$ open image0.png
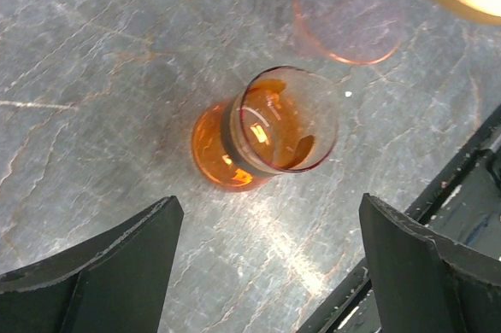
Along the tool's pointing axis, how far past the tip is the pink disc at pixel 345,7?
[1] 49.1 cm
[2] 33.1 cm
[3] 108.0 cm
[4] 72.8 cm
[2]
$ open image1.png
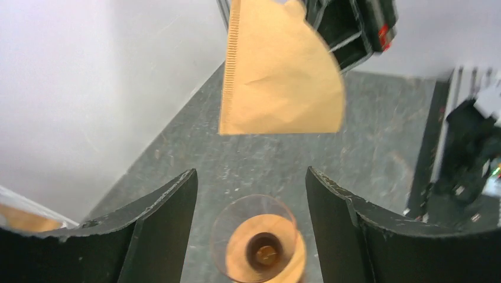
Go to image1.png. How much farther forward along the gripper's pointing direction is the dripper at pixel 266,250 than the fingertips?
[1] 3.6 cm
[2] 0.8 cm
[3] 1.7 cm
[1]
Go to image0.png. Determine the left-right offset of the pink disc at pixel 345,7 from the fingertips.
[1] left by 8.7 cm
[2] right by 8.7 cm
[2]
